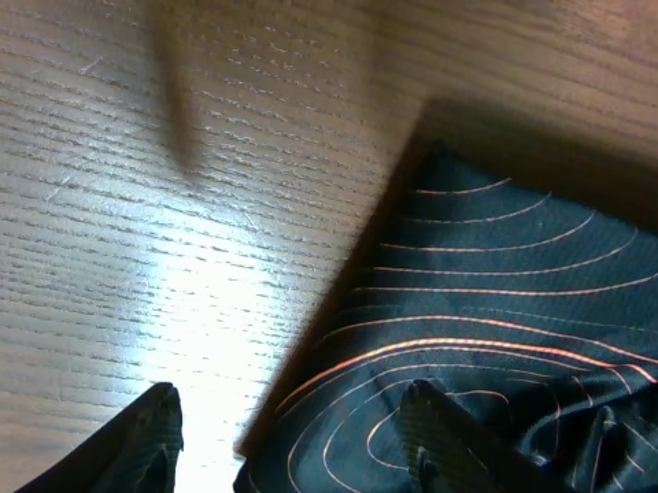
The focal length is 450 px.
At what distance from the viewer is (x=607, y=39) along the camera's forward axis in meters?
0.13

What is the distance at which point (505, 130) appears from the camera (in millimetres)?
140

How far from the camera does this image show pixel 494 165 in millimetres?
145

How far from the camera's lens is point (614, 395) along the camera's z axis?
0.20 meters

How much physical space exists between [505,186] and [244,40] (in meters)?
0.09

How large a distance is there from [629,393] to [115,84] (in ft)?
0.77

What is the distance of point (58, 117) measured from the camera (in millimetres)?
108

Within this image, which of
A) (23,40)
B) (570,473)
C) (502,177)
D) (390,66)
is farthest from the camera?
(570,473)

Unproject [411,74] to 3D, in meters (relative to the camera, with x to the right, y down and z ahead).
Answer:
(0.023, -0.047, 0.125)

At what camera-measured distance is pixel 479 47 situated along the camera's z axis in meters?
0.13

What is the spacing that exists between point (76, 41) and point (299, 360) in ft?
0.40

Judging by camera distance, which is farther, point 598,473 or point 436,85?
point 598,473

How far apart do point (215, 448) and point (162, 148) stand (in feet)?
0.41

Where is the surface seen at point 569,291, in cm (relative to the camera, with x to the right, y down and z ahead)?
(8.7, 1.6, 16.9)

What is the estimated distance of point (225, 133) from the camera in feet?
0.40

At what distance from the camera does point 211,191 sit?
127mm

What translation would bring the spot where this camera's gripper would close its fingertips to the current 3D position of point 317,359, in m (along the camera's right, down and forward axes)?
(0.004, 0.008, 0.070)

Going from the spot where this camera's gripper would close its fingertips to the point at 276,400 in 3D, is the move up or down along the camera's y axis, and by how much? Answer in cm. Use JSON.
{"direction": "down", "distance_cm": 2.6}

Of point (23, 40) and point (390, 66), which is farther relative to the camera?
point (390, 66)

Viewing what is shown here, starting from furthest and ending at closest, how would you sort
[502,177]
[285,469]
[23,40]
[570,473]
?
[570,473] > [285,469] > [502,177] > [23,40]

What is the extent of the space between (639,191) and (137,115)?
16.7 centimetres

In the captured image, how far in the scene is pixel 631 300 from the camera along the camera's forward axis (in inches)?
6.91

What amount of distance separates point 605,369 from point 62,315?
210 mm

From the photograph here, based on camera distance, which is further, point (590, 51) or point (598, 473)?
point (598, 473)

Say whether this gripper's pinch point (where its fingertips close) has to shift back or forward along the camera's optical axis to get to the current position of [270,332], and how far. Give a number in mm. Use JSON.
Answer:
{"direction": "forward", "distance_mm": 61}

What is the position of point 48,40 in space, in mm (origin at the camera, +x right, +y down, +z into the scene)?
(-67, -49, 100)

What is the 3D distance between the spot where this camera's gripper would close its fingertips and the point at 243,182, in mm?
64
